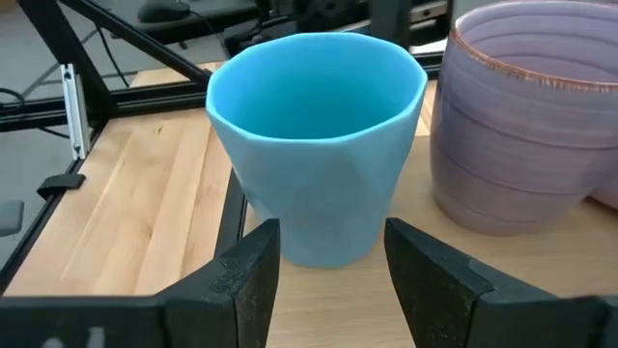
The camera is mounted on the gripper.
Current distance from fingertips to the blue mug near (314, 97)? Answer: 3.0 in
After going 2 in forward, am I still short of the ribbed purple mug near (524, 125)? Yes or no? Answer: no
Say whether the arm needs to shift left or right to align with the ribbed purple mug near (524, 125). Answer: right
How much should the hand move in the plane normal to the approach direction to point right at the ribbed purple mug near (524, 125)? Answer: 2.8 in to the right; 1.3 in up
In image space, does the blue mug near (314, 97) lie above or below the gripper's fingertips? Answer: above
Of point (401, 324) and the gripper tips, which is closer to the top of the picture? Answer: the gripper tips
